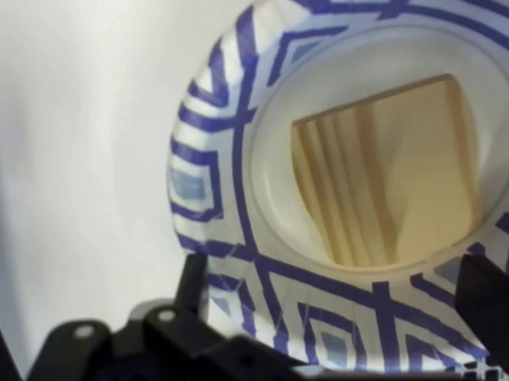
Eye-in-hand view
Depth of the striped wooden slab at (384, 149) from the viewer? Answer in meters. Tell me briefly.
The camera is separated from the striped wooden slab at (384, 149) by 0.164 m.
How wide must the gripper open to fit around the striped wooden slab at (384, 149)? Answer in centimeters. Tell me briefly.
The striped wooden slab at (384, 149) is roughly 6.3 cm across.
